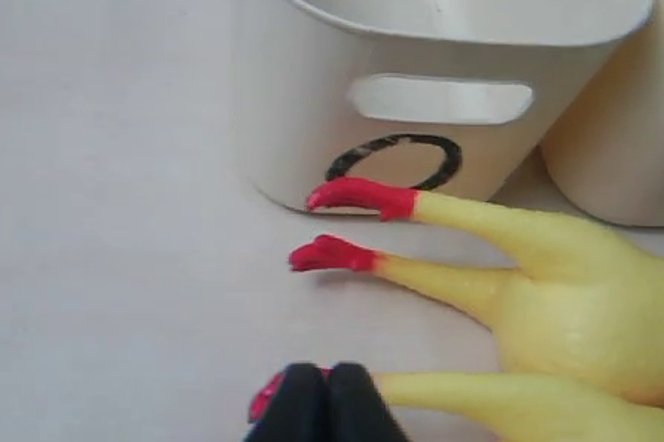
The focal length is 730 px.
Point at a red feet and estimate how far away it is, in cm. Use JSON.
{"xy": [392, 201], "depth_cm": 31.5}
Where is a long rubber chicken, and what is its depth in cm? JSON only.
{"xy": [597, 311], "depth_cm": 29.5}
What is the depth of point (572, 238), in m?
0.302
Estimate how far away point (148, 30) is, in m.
0.455
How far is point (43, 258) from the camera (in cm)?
35.7
